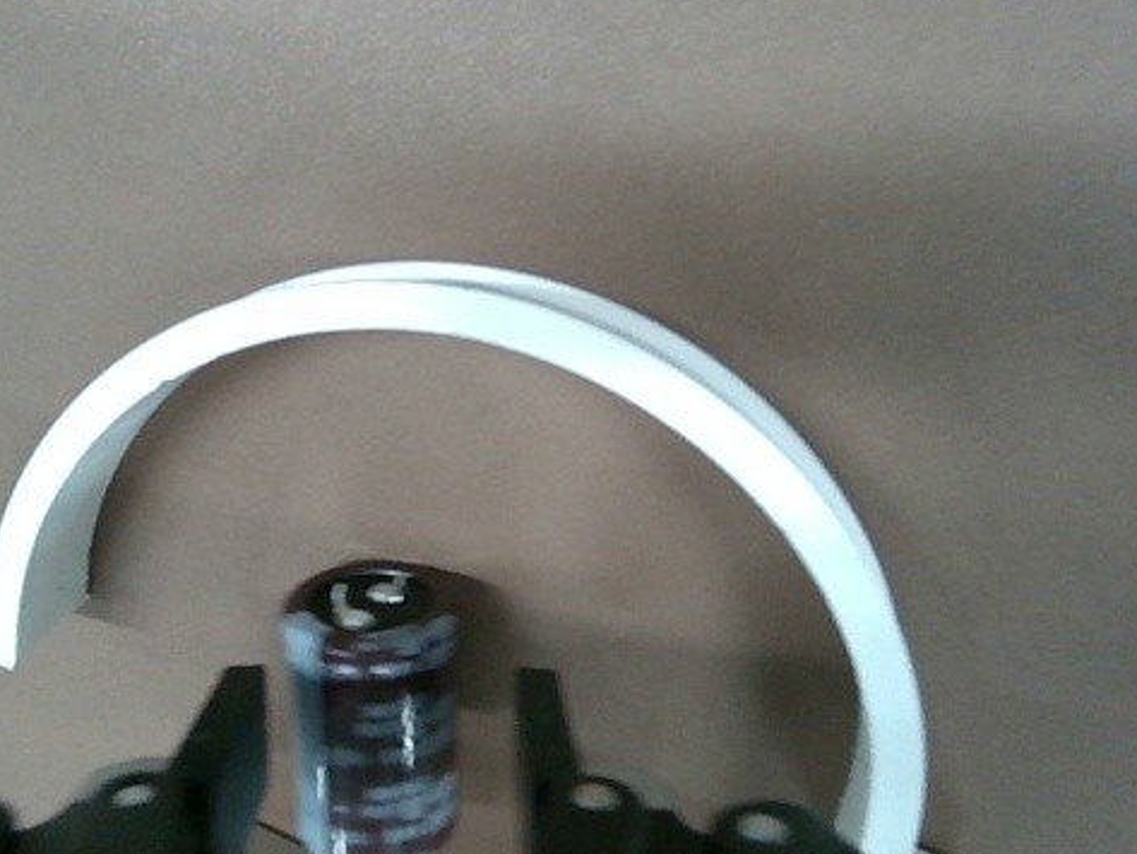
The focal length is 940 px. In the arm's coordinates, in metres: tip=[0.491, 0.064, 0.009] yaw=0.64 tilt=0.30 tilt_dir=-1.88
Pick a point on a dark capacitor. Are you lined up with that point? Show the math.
Dark capacitor: at (368, 751)
Going straight down, the gripper lands at: (386, 752)
Gap right in the image ≈ 0.001 m
Gap up in the image ≈ 0.009 m
Image right, in the arm's axes = (cos(yaw), sin(yaw)) = (cos(0.64), sin(0.64)) = (0.802, 0.597)
Image up, in the arm's axes = (-sin(yaw), cos(yaw)) = (-0.597, 0.802)
Move = gap right × image right + gap up × image up = 0.001 × (0.802, 0.597) + 0.009 × (-0.597, 0.802) = (-0.005, 0.008) m
Target = tip + move = (0.491, 0.064) + (-0.005, 0.008) = (0.486, 0.072) m
Distance to move = √((-0.005)² + 0.008²) = 0.009 m
Lined up (within 0.02 m)? 0.009 < 0.02, so yes
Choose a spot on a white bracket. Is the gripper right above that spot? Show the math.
White bracket: at (462, 306)
Going straight down, the gripper lands at: (386, 752)
Gap right in the image ≈ 0.017 m
Gap up in the image ≈ 0.081 m
Image right, in the arm's axes = (cos(yaw), sin(yaw)) = (cos(0.64), sin(0.64)) = (0.802, 0.597)
Image up, in the arm's axes = (-sin(yaw), cos(yaw)) = (-0.597, 0.802)
Move = gap right × image right + gap up × image up = 0.017 × (0.802, 0.597) + 0.081 × (-0.597, 0.802) = (-0.035, 0.075) m
Target = tip + move = (0.491, 0.064) + (-0.035, 0.075) = (0.456, 0.139) m
Distance to move = √((-0.035)² + 0.075²) = 0.083 m
Lined up (within 0.02 m)? 0.083 ≥ 0.02, so no
